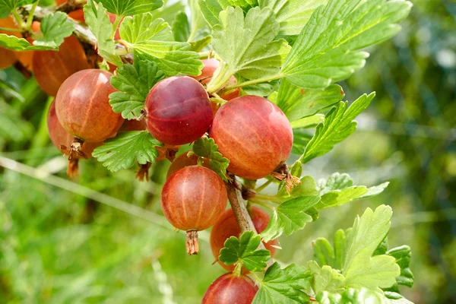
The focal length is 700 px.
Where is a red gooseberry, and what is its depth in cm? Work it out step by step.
Location: (193, 201)
Endpoints: (187, 252), (197, 166)
Apparent size = sqrt((197 - 187)^2 + (252 - 166)^2) = 87 px
Real size: about 2.7 cm
Depth = focal length * real size / apparent size = 700 * 2.7 / 87 = 21.7 cm
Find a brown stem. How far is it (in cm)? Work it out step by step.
Location: (242, 213)
Endpoints: (226, 182), (268, 266)
Apparent size = sqrt((268 - 226)^2 + (266 - 182)^2) = 94 px
Real size: about 3.1 cm
Depth = focal length * real size / apparent size = 700 * 3.1 / 94 = 23.1 cm
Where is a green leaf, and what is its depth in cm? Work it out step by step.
Location: (365, 250)
Endpoints: (367, 287), (371, 209)
Apparent size = sqrt((371 - 367)^2 + (287 - 209)^2) = 78 px
Real size: about 2.4 cm
Depth = focal length * real size / apparent size = 700 * 2.4 / 78 = 21.5 cm
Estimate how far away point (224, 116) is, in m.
0.22
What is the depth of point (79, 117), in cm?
23.0
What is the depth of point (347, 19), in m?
0.20
